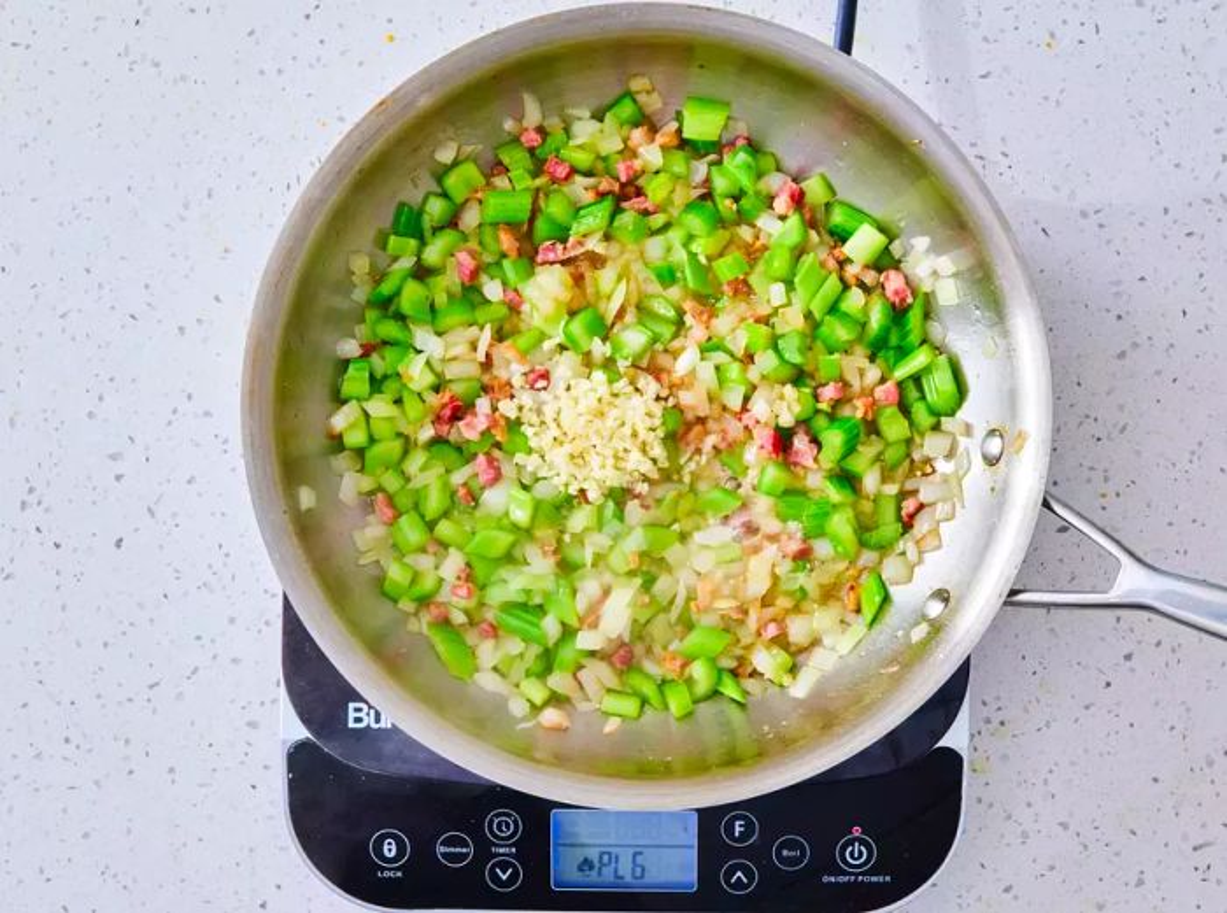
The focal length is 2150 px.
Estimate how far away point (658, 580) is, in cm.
91.8
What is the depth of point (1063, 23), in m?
0.94
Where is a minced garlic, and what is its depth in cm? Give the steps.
Location: (591, 431)
Edges: (500, 410), (663, 435)
Size in pixels = √((663 - 500)² + (435 - 410)²) = 165 px
Actual size ≈ 6.9 cm
Distance = focal length · actual size / size in pixels = 2150 · 6.9 / 165 = 89.9 cm
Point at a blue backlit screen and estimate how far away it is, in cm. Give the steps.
Location: (623, 850)
Edges: (551, 849), (696, 852)
Size in pixels = √((696 - 551)² + (852 - 849)²) = 145 px
Actual size ≈ 6.2 cm
Distance = focal length · actual size / size in pixels = 2150 · 6.2 / 145 = 91.9 cm
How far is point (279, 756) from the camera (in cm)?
93.5
